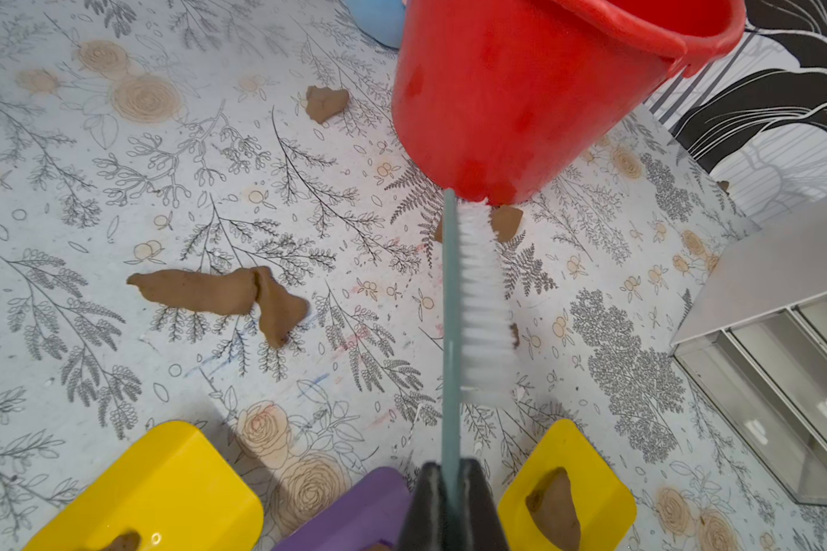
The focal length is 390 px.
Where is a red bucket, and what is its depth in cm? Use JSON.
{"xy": [566, 10], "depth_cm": 18.2}
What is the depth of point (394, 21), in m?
0.332
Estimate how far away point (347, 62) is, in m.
0.347
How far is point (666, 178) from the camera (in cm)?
45.3
